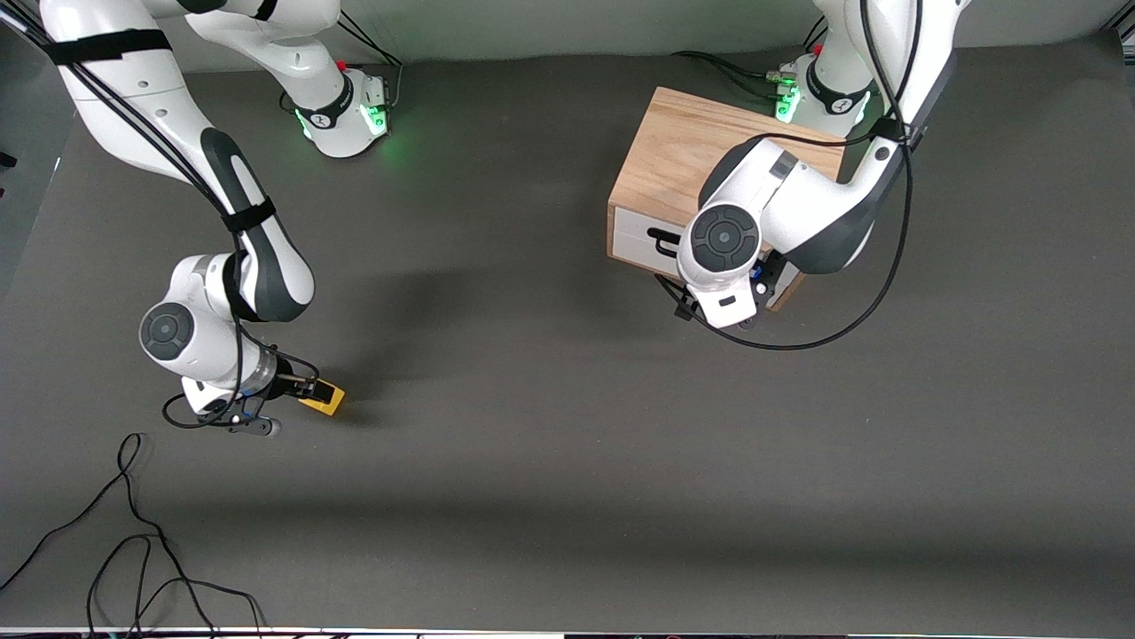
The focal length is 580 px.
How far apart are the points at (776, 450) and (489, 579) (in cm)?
53.8
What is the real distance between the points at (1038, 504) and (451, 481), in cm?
98.6
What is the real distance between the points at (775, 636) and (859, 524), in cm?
23.0
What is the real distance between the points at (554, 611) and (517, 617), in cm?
6.1
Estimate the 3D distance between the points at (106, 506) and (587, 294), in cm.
94.6
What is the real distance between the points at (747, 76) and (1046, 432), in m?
0.89
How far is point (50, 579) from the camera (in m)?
0.99
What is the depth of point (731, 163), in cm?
62.8
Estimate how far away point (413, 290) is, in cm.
115.2
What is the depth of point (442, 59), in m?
1.35
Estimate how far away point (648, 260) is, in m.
1.10
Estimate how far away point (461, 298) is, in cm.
114.3
